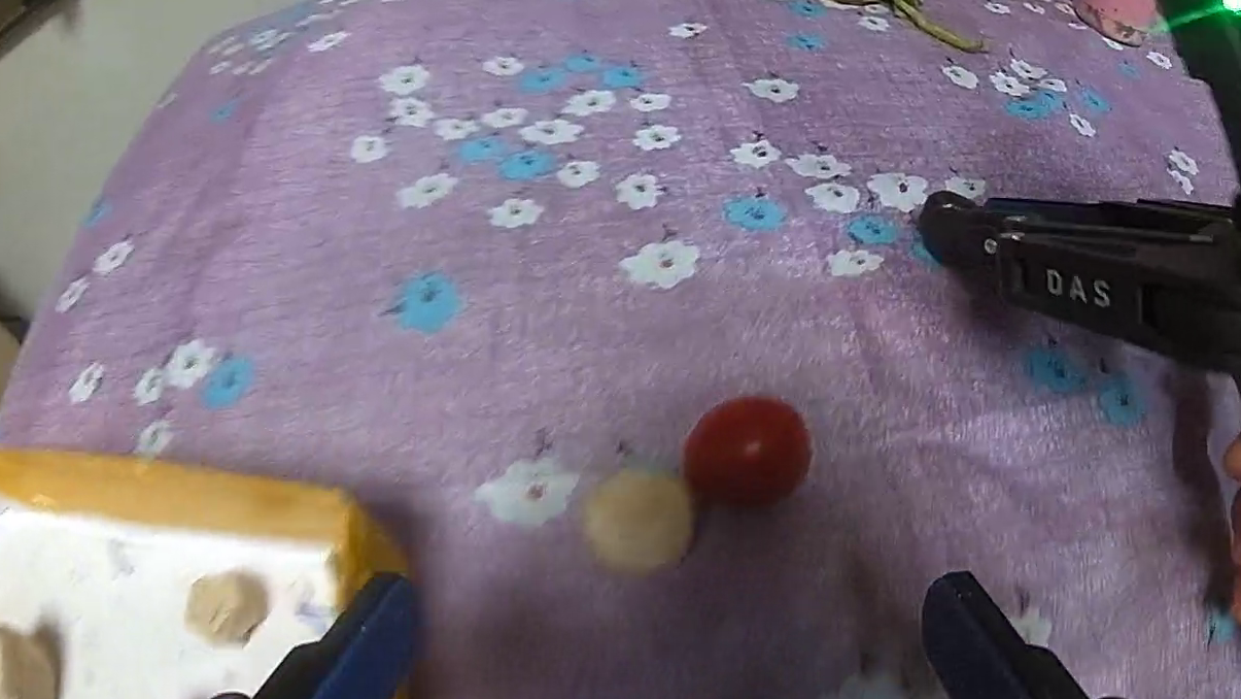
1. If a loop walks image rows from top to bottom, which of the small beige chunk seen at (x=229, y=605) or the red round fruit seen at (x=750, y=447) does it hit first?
The red round fruit.
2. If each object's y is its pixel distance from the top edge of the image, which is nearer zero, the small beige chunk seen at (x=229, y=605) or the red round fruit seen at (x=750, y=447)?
The red round fruit.
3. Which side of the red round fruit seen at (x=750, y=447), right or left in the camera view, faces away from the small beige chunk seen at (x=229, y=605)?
Right.
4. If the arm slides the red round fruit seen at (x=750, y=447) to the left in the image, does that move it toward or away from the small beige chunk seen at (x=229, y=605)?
Toward.
